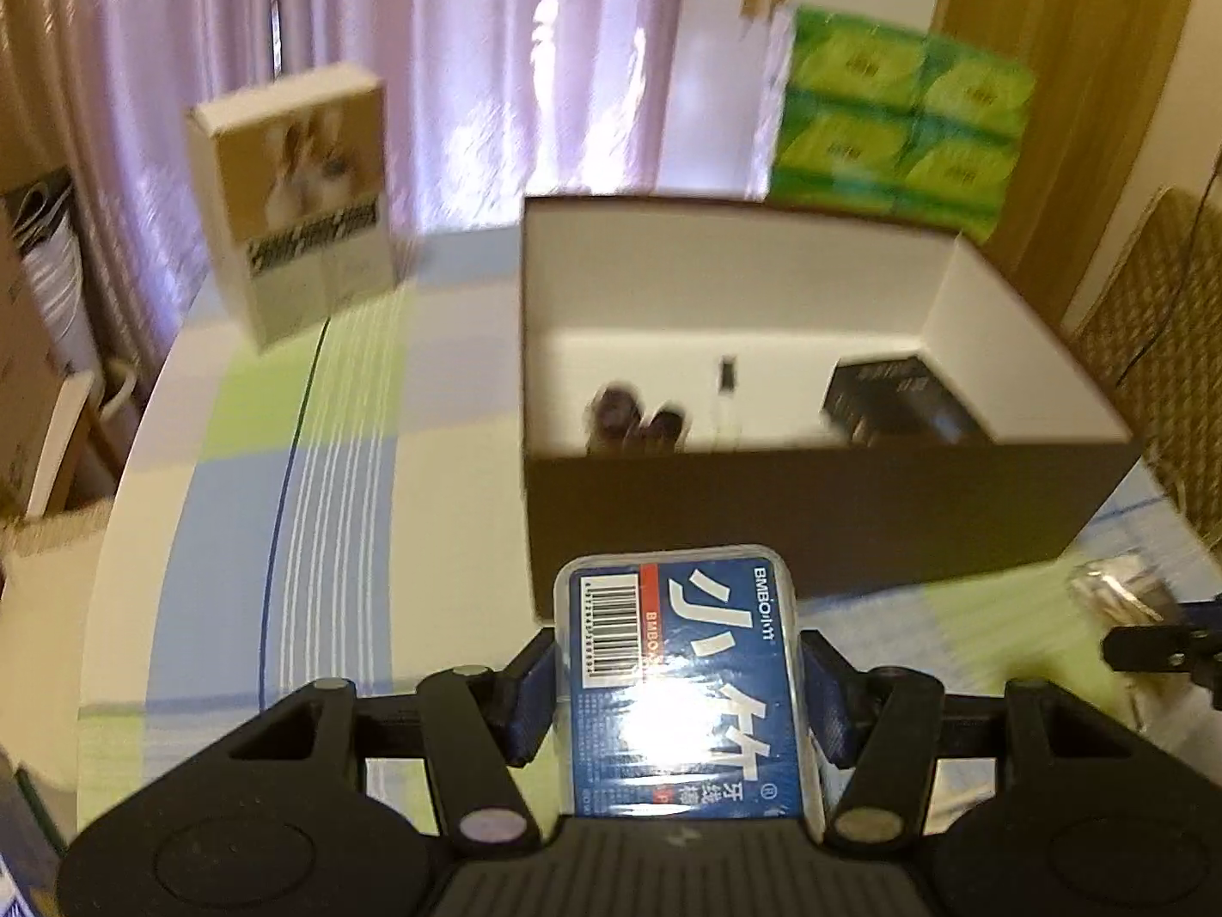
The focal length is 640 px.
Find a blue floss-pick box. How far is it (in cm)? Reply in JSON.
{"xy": [680, 669], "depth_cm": 12.9}
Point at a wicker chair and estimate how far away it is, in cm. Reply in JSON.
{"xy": [1221, 351], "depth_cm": 65.5}
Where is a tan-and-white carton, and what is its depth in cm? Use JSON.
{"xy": [297, 197], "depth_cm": 36.0}
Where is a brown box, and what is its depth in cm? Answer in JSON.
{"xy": [817, 506], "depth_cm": 27.8}
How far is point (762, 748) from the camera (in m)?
0.119
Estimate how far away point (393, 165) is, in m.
1.185
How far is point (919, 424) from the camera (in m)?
0.386
